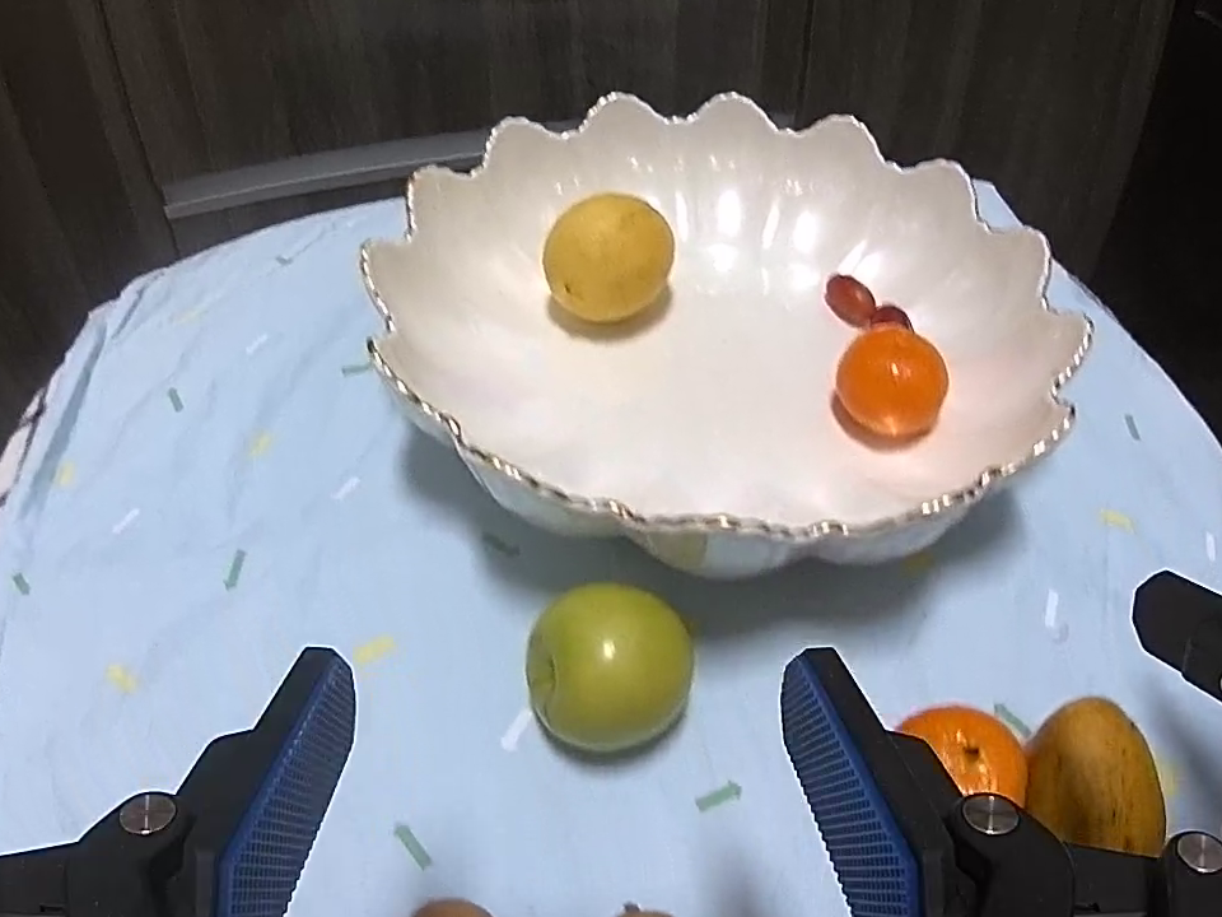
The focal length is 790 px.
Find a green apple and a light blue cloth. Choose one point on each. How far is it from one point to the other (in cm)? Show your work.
Green apple: pixel (609, 652), depth ~ 20.1 cm
Light blue cloth: pixel (219, 503), depth ~ 28.7 cm
Difference in the image plane ~ 15.1 cm
Depth difference = 28.7 - 20.1 = 8.6 cm
Straight-line distance = sqrt(difference in the image plane**2 + depth difference**2) = sqrt(15.1**2 + 8.6**2) = 17.4 cm
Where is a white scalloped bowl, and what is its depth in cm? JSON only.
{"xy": [693, 434], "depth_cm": 30.2}
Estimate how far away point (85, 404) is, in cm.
32.8
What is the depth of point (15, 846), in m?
0.185
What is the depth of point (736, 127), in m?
0.377
